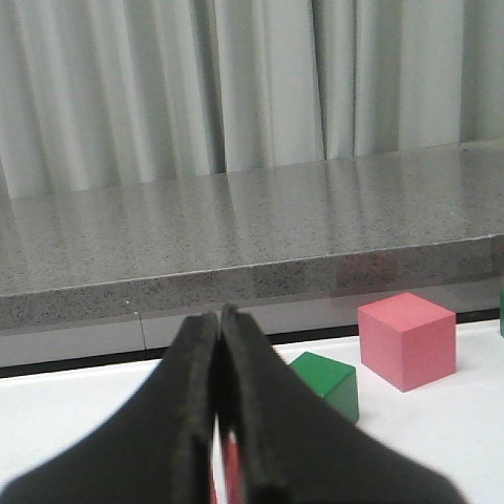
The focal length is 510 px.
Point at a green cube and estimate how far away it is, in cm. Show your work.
Position in the image: (327, 382)
Edges: (302, 353), (357, 398)
Size in the image = √((357 - 302)² + (398 - 353)²) = 71 px
Actual size ≈ 5.7 cm
Distance = focal length × actual size / size in the image = 510 × 5.7 / 71 = 40.9 cm
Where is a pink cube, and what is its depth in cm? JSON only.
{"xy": [406, 338], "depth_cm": 44.6}
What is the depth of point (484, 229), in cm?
55.3
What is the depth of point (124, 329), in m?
0.574
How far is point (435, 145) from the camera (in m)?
1.169
